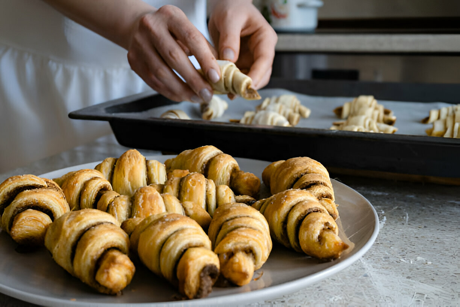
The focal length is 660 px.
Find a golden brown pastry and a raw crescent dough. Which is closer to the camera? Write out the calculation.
Golden brown pastry: pixel (198, 195), depth: about 53.9 cm
Raw crescent dough: pixel (233, 82), depth: about 73.7 cm
Depths: 53.9 < 73.7
Answer: golden brown pastry
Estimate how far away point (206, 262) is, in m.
0.455
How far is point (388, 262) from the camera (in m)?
0.533
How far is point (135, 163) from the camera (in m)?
0.576
